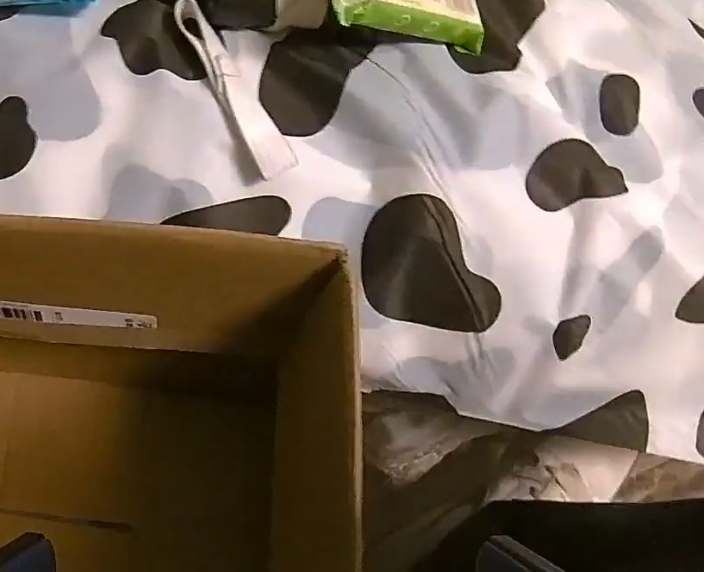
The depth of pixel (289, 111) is 278 mm.
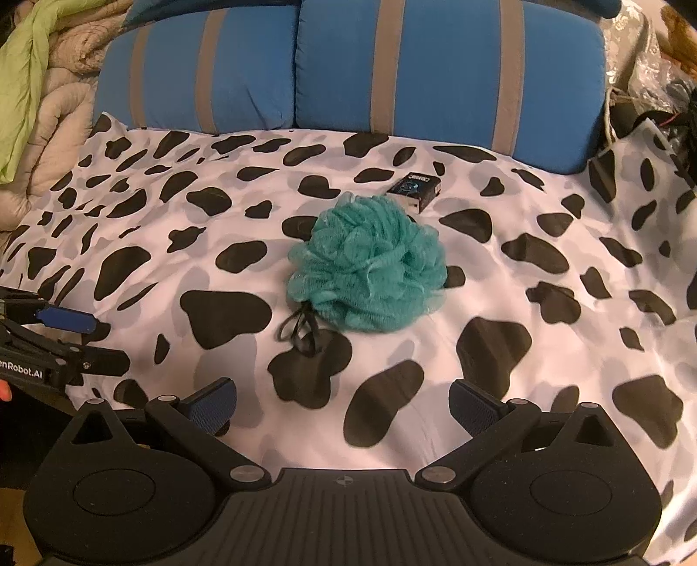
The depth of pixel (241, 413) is 258 mm.
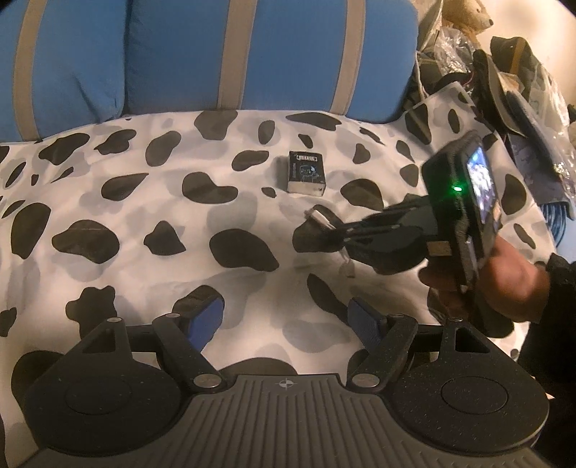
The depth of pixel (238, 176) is 358 mm.
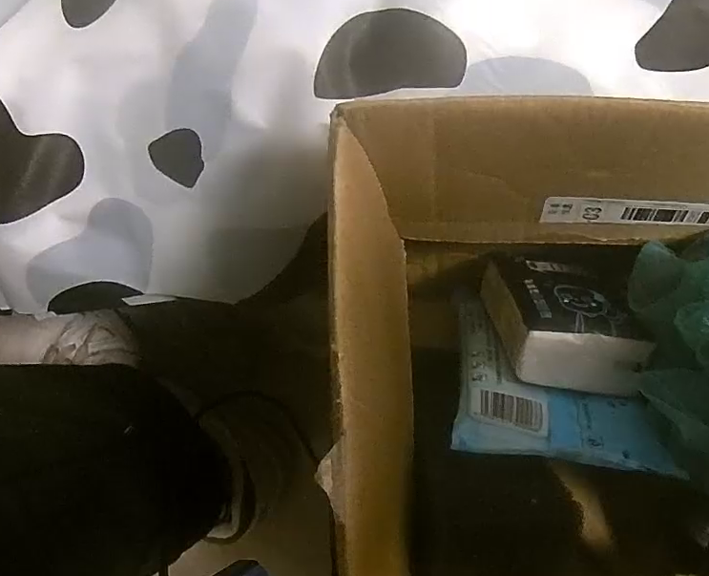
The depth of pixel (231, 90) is 236 mm.
